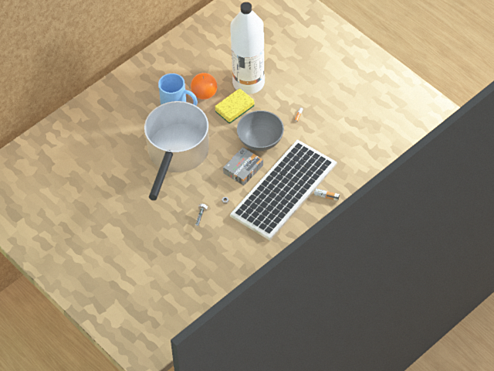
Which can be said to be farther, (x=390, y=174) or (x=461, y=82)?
(x=461, y=82)

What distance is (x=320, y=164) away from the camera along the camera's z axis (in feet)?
13.25

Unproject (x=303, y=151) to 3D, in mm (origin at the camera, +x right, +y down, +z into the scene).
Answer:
(152, -90, 4066)

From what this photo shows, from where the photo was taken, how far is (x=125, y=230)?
3.95 meters

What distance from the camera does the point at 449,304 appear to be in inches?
172.58

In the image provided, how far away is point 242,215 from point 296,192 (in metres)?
0.16

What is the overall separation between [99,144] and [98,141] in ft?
0.04

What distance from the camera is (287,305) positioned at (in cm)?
353.4

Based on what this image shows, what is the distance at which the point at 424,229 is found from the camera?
12.673 feet

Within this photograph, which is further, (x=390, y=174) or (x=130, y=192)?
(x=130, y=192)

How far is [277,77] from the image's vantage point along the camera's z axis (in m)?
4.24

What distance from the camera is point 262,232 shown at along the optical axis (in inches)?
154.34

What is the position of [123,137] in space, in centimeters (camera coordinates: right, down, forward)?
(-33.5, -13.1, 412.8)

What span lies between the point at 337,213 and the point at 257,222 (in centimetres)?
53.8

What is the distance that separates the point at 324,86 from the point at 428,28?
3.704ft

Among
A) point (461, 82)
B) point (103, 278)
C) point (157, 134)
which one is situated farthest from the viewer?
point (461, 82)

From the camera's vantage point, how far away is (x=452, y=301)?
4386 millimetres
